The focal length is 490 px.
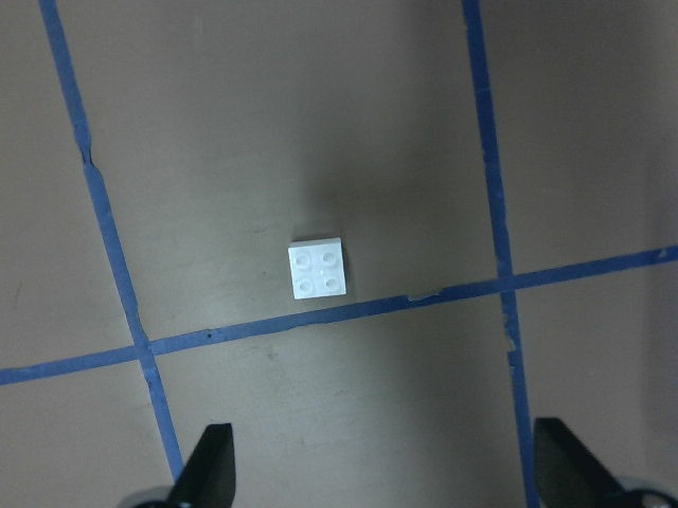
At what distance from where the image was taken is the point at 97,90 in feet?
0.949

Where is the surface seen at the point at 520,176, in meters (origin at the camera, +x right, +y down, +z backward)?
(0.110, -0.049, -0.303)

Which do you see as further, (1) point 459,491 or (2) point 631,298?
(1) point 459,491

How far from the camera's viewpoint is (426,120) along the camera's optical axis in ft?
0.969

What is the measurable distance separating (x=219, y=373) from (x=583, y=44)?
0.304 m

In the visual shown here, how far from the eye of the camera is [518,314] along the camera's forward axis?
32.2 cm

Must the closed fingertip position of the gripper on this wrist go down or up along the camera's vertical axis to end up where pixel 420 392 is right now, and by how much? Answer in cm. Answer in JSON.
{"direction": "down", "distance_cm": 3.5}

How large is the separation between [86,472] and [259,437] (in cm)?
12.4

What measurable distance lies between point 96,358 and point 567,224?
1.038 feet

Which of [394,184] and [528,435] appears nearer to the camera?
[394,184]

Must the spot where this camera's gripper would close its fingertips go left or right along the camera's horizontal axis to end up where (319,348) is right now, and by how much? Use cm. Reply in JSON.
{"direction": "left", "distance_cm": 2.7}

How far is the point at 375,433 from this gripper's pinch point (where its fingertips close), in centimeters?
19.0

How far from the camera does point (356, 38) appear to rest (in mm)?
285

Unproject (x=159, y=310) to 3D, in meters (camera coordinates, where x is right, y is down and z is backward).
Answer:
(-0.118, 0.035, -0.318)

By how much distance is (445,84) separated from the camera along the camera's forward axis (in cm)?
29.1

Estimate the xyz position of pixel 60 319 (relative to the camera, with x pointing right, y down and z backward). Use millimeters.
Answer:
(-182, 41, -318)

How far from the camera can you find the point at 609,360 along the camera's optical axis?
1.082 ft

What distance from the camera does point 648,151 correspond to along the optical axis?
30.1cm

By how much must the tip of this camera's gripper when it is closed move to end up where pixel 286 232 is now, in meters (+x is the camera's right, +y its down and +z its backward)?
(-0.047, -0.072, -0.148)

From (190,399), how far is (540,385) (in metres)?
0.237

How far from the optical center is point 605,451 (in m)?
0.344

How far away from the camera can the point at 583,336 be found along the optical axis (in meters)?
0.326

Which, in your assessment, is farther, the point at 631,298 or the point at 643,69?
the point at 631,298

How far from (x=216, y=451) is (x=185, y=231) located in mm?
202

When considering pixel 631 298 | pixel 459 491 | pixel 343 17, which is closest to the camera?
pixel 343 17

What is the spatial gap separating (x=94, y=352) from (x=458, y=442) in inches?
9.94

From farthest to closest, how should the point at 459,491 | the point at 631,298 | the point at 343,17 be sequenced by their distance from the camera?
the point at 459,491 > the point at 631,298 > the point at 343,17
